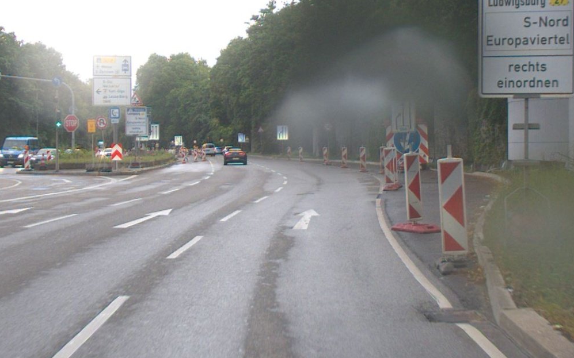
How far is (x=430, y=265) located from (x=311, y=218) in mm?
6675

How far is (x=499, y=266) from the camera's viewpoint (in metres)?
10.5

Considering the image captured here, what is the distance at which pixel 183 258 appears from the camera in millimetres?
11628

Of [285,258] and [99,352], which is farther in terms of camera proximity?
[285,258]

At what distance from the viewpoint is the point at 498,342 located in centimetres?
707

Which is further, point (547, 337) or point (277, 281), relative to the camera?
point (277, 281)

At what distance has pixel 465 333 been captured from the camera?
23.9 ft

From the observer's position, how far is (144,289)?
30.2 feet

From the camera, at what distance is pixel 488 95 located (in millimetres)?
14649

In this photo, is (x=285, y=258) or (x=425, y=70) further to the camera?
(x=425, y=70)

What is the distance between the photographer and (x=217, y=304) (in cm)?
853

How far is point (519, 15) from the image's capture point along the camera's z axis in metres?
12.2

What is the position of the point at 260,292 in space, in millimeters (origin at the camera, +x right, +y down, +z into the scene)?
(-260, 1071, 9256)

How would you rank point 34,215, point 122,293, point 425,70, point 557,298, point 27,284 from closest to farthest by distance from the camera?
1. point 557,298
2. point 122,293
3. point 27,284
4. point 34,215
5. point 425,70

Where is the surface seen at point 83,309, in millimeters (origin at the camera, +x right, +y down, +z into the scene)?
(-1808, 1108, 8318)

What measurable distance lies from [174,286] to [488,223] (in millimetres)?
6606

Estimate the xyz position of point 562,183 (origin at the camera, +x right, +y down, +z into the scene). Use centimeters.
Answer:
(620, 10, 2093)

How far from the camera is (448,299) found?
8.75 meters

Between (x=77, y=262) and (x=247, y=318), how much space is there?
4.12m

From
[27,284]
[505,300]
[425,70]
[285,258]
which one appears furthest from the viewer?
[425,70]

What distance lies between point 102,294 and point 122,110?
139ft

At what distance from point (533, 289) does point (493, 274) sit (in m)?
2.25

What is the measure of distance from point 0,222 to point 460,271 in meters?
9.38
